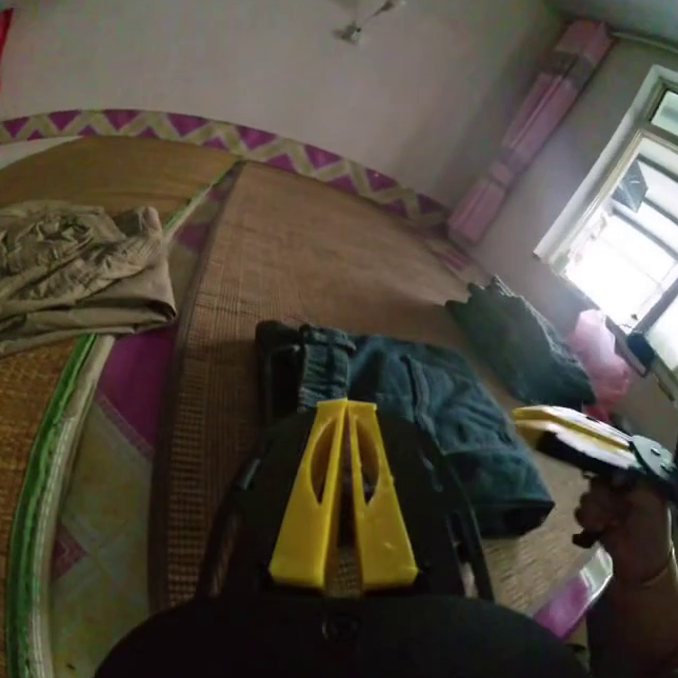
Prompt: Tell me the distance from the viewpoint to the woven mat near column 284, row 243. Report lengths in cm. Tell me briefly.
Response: It's about 74.7 centimetres away.

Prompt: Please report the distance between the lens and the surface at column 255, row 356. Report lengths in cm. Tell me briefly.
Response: Roughly 39.5 centimetres from the viewpoint.

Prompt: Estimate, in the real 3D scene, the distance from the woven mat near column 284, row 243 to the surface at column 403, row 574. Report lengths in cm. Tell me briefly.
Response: Looks like 77.2 centimetres.

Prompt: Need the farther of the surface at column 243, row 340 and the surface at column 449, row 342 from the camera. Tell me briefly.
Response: The surface at column 449, row 342 is farther.

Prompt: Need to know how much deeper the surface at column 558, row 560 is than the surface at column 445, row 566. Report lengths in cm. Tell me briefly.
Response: By about 24.8 centimetres.

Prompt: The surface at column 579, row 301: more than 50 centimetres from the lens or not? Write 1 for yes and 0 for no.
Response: 1

